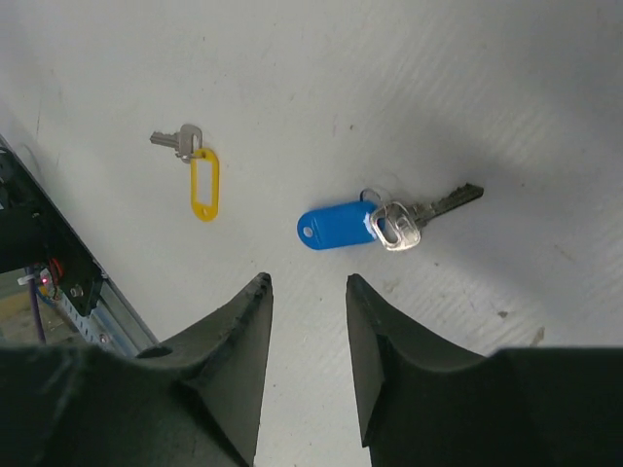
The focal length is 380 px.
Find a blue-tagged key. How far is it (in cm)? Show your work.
Pixel: (338, 226)
Edges: (335, 205), (341, 246)
Size in the image = sqrt((341 - 335)**2 + (246 - 205)**2) = 41 px
Physical size ~ 2.2 cm
Depth = focal length * physical size / size in the image = 380 * 2.2 / 41 = 20.4 cm
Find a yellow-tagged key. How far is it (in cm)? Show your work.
Pixel: (204, 164)
Edges: (204, 148), (204, 221)
Size in the image = 221 - 148 = 73 px
Physical size ~ 4.9 cm
Depth = focal length * physical size / size in the image = 380 * 4.9 / 73 = 25.5 cm
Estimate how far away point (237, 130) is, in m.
0.23
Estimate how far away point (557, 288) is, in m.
0.15
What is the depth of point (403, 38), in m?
0.16
